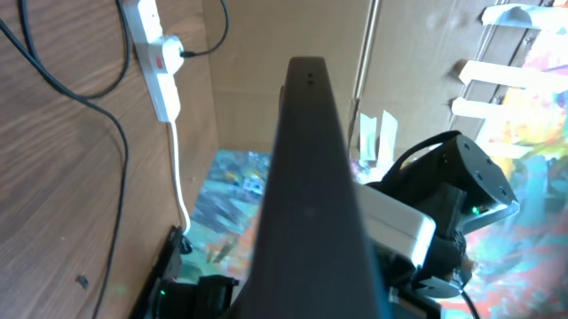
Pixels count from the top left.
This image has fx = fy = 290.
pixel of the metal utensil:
not in frame
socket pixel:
(165, 100)
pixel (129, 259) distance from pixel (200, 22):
57.0 cm
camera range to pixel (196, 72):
72.4 cm
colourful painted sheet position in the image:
(231, 191)
